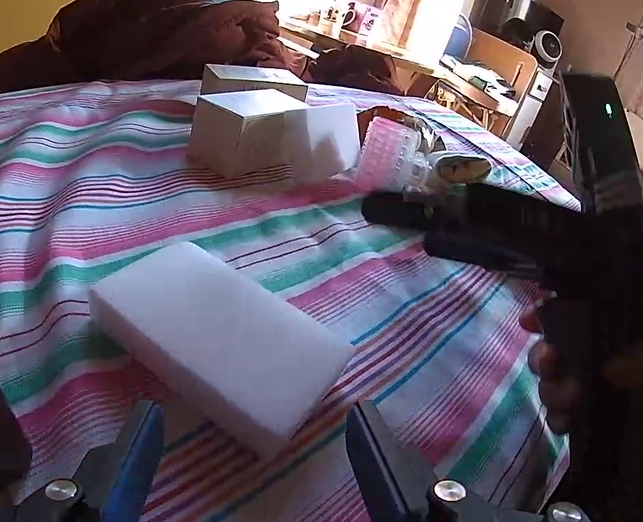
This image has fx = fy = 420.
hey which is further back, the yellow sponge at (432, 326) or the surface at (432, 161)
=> This image doesn't seem to have a yellow sponge in it.
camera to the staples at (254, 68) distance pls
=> The camera can't see the staples from here.
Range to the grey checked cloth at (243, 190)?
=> I can't find the grey checked cloth in this picture.
